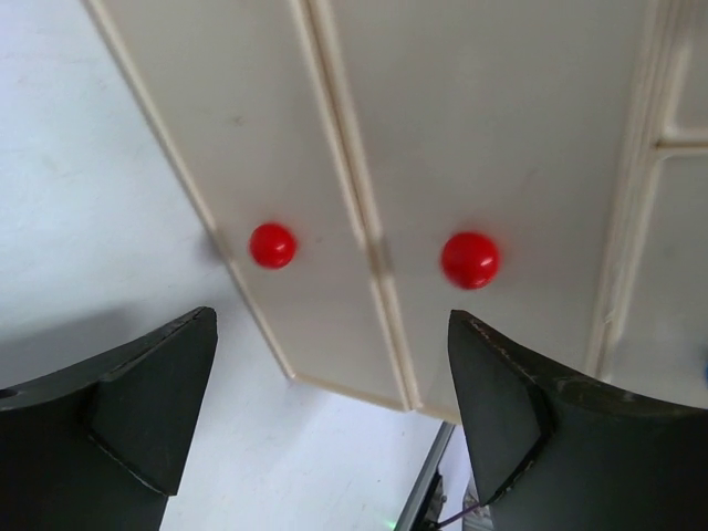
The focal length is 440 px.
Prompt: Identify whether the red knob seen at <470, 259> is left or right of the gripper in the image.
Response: right

